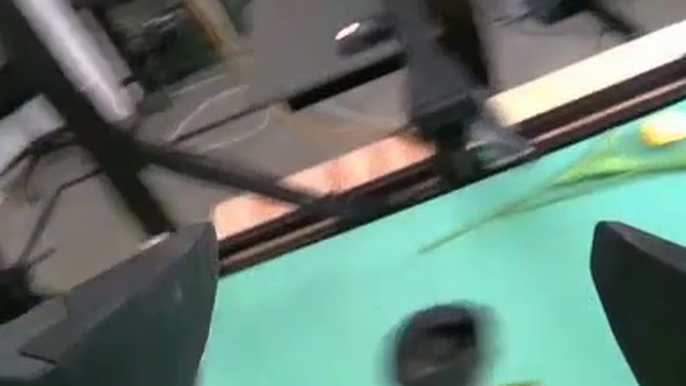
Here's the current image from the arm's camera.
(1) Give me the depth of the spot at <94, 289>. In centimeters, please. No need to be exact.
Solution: 8 centimeters
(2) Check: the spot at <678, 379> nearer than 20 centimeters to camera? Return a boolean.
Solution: true
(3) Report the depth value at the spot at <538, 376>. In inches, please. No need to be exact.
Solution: 19 inches
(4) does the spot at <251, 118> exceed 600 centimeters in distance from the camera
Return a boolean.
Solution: false
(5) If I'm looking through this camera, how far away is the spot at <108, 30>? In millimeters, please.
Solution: 3358 millimeters
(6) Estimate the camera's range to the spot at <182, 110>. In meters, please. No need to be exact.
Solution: 3.31 meters
